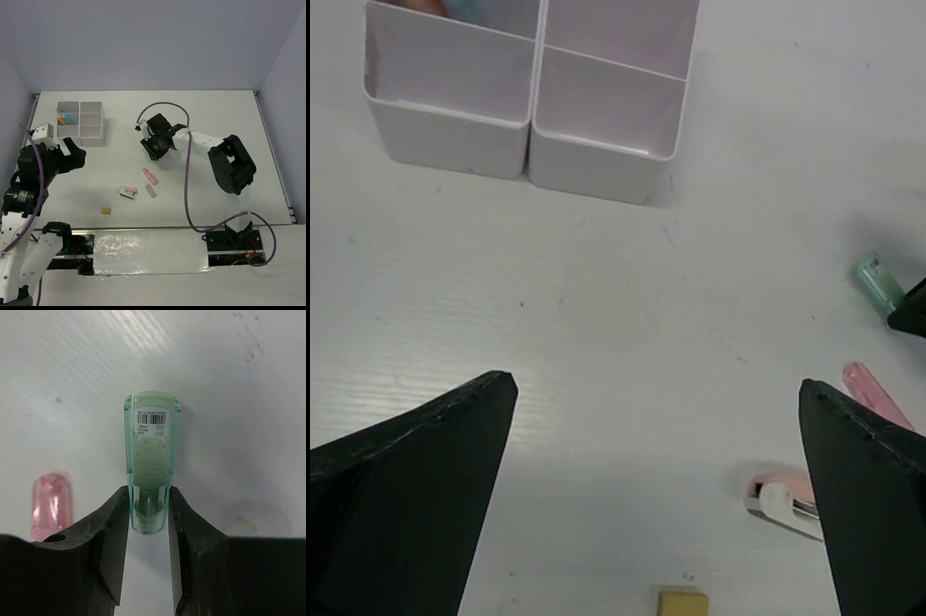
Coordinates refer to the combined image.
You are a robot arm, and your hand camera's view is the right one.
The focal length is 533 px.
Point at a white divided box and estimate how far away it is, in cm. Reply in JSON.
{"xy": [600, 128], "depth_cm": 38.9}
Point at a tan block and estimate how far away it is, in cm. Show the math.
Pixel: (682, 611)
Edges: (657, 610), (707, 613)
Span in pixels = sqrt((707 - 657)^2 + (613 - 610)^2) = 50 px
Real span ≈ 3.5 cm
Depth = focal length * real span / span in pixels = 533 * 3.5 / 50 = 37.3 cm
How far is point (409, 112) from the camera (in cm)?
30.9
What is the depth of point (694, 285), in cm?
41.4
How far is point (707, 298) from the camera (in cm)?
41.5
